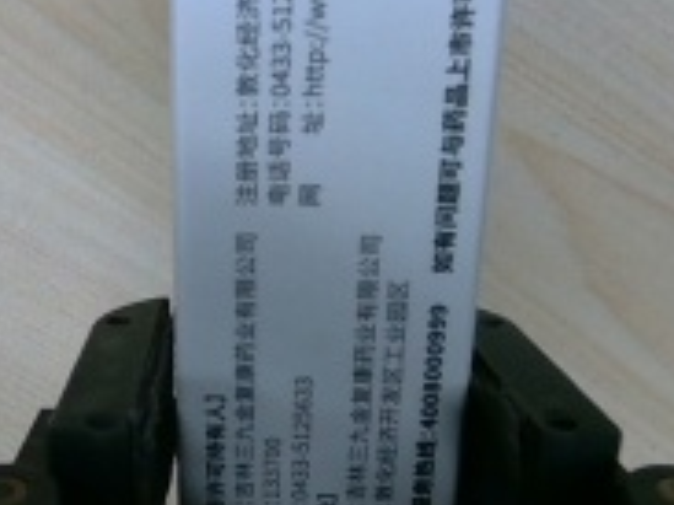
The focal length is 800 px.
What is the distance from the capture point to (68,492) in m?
0.069

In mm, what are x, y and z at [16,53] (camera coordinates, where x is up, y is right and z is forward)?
(39, -64, 154)

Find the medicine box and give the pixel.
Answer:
(333, 149)

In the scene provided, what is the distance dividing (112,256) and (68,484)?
0.102 metres

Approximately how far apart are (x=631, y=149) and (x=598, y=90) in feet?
0.047

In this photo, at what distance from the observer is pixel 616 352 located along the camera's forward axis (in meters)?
0.184

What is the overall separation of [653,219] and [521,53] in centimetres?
4.5

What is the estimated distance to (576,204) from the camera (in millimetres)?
175

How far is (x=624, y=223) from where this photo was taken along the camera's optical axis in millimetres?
177

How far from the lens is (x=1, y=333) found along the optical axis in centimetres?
16.7

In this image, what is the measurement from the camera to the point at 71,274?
0.166 metres

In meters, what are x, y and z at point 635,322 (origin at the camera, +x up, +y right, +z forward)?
(-0.016, 0.064, 0.183)

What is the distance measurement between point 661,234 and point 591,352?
0.094 feet

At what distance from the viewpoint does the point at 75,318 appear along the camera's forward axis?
0.553 feet

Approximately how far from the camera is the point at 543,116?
0.556 ft
